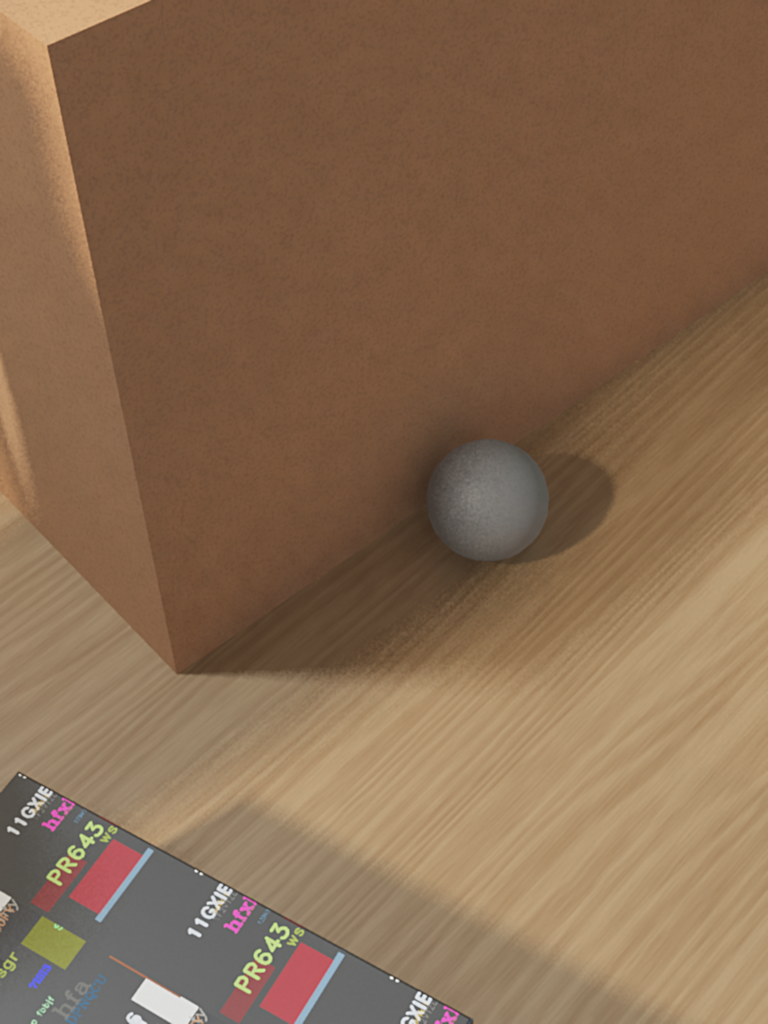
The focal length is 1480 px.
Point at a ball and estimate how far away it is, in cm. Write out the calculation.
Position in the image: (487, 500)
Opposite edges: (427, 500), (548, 500)
Apparent size = 548 - 427 = 121 px
True size ≈ 3.9 cm
Depth = focal length × true size / apparent size = 1480 × 3.9 / 121 = 47.7 cm
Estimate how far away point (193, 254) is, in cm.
36.2
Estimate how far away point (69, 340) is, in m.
0.38
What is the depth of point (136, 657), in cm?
46.9
